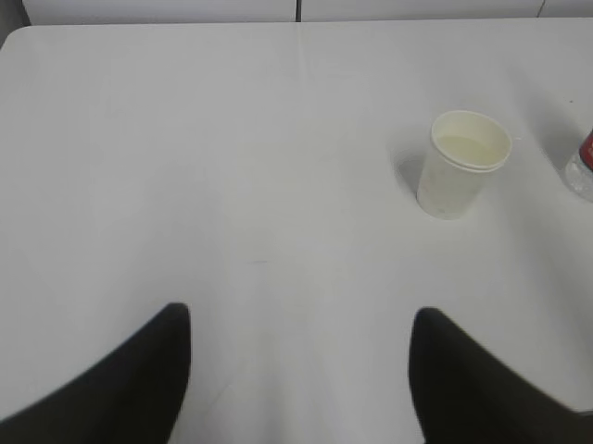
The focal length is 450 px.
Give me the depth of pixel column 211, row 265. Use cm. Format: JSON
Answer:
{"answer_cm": 39.8}
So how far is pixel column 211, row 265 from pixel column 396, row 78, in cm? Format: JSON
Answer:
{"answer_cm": 36.5}
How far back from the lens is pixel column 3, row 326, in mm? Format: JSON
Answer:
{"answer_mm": 353}
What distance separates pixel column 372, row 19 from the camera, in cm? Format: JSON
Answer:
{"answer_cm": 71.7}
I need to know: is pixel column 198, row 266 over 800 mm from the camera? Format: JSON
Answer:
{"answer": false}
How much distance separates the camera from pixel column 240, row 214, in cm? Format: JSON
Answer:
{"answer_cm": 43.8}
